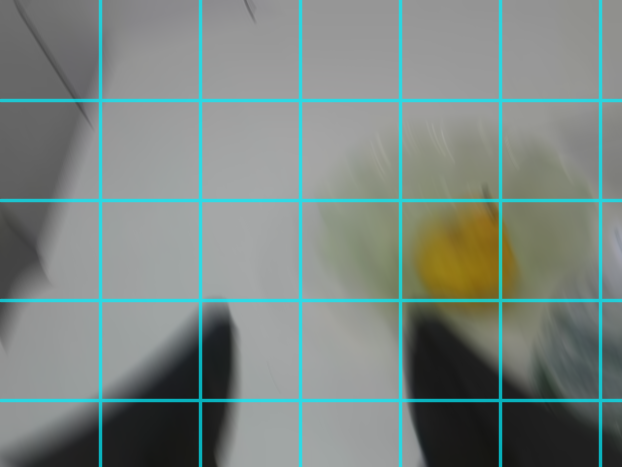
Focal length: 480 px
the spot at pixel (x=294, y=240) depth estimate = 47.9 centimetres
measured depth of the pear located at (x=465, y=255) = 34.7 centimetres
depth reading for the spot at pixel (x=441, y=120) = 57.1 centimetres
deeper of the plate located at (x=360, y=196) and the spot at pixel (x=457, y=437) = the plate located at (x=360, y=196)
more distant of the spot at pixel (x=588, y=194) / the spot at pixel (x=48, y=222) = the spot at pixel (x=48, y=222)
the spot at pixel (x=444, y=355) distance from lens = 9.4 centimetres
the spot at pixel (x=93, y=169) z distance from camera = 65.0 centimetres
